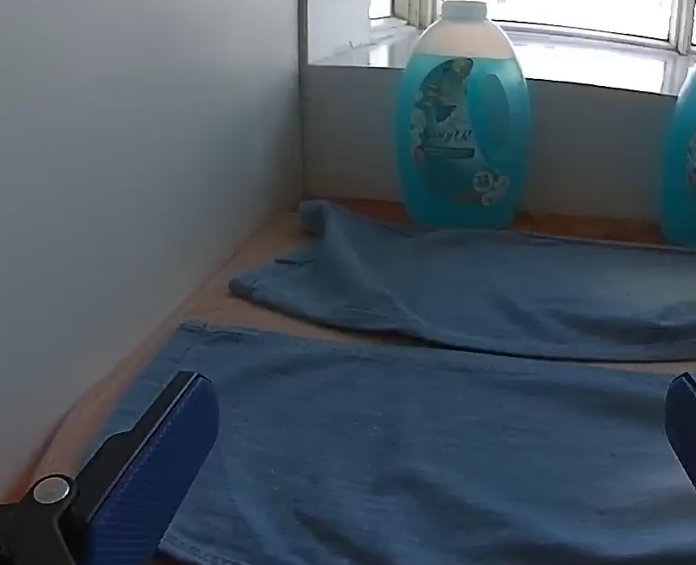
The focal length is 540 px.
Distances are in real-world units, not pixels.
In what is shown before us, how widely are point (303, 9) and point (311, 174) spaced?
0.238 m

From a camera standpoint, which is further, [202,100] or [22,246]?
[202,100]

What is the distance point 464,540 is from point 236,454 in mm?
156

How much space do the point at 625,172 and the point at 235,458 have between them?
22.91 inches

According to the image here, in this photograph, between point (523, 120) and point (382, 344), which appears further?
point (523, 120)

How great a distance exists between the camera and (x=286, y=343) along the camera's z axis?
44.6 cm

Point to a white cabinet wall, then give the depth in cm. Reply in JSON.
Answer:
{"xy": [17, 163], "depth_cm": 30.2}

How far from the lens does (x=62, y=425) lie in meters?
0.366

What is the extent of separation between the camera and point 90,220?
385 millimetres

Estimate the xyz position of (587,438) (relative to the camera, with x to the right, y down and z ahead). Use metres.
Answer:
(0.157, 0.110, 0.325)

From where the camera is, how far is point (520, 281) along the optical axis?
52.5cm

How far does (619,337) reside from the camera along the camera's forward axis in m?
0.423

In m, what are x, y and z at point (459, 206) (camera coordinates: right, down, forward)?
(0.133, -0.090, 0.627)

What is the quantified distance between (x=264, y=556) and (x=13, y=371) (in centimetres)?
22.1

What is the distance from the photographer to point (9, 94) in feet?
0.915

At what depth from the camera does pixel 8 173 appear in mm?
296

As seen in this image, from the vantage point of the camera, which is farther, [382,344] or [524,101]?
[524,101]

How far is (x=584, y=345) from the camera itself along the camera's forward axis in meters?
0.416
